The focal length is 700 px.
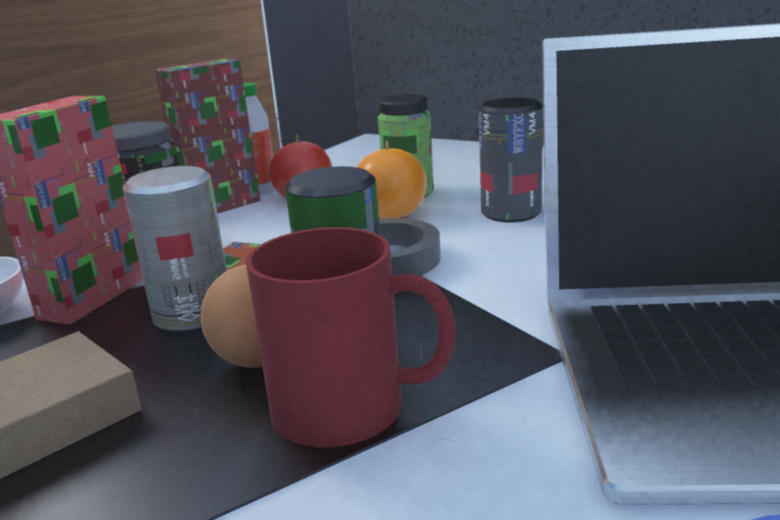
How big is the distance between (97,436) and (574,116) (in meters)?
0.397

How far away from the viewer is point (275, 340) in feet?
1.308

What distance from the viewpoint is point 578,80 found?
51.9 centimetres

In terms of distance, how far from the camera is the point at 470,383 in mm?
468

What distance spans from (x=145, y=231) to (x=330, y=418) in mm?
224

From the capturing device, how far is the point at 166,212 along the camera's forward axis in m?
0.522

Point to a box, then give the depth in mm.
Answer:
[212, 127], 819 mm

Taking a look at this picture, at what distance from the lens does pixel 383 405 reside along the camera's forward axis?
42.2 cm

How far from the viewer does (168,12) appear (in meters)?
1.084

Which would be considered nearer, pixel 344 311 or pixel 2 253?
pixel 344 311

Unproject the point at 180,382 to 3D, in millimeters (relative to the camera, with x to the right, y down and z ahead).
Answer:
(-147, 86, 496)

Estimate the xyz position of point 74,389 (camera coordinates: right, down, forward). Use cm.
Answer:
(-19.6, 8.0, 43.6)

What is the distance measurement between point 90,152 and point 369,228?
0.266 m

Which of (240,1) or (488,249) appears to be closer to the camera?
(488,249)

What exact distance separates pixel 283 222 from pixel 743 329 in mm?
495

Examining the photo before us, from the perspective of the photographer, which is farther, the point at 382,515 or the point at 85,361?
the point at 85,361

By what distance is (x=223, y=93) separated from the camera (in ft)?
2.683

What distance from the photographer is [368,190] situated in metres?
0.495
